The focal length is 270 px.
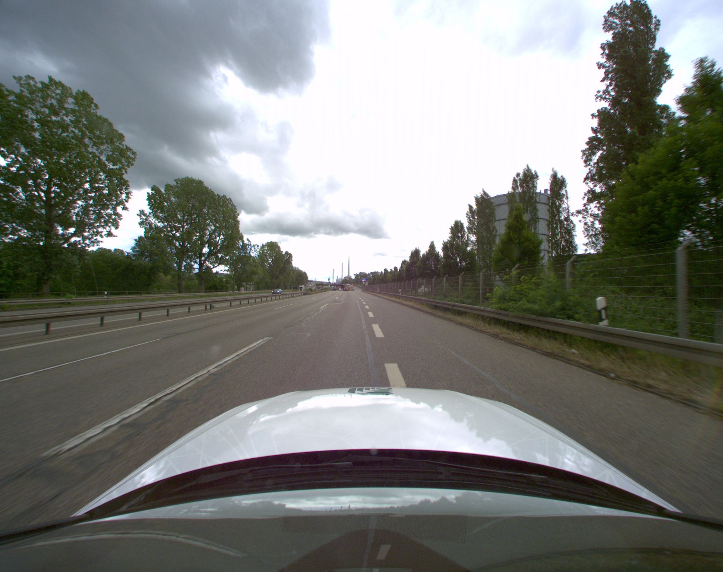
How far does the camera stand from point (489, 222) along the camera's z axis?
3652 cm

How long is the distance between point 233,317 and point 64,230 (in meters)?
34.1

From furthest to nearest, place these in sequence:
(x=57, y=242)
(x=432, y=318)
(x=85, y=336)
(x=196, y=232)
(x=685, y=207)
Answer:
(x=196, y=232) → (x=57, y=242) → (x=432, y=318) → (x=85, y=336) → (x=685, y=207)

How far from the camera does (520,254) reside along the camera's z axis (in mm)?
14103

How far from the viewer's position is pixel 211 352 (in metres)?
6.51

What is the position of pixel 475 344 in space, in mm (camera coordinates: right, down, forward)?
(2849, 1538, 7072)

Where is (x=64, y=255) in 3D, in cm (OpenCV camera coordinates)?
(-3161, -299, 2833)

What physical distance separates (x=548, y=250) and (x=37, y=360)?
120ft

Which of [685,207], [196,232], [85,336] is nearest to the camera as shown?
[685,207]

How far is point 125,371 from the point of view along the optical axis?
505 centimetres

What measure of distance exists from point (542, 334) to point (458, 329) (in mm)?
2644

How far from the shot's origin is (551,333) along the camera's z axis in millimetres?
7073

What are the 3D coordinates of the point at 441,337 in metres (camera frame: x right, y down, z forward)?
(2.20, 1.55, 7.99)

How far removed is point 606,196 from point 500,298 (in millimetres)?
4278

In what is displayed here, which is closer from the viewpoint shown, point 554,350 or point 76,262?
point 554,350

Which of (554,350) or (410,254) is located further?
(410,254)

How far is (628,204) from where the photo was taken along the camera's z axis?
292 inches

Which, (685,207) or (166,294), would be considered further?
(166,294)

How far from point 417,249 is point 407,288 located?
34.8 feet

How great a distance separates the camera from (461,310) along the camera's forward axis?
1261 centimetres

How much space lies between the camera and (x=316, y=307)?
2179 centimetres

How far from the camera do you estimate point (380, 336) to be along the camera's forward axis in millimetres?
8272

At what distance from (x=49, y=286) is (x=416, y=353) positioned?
42.4 metres
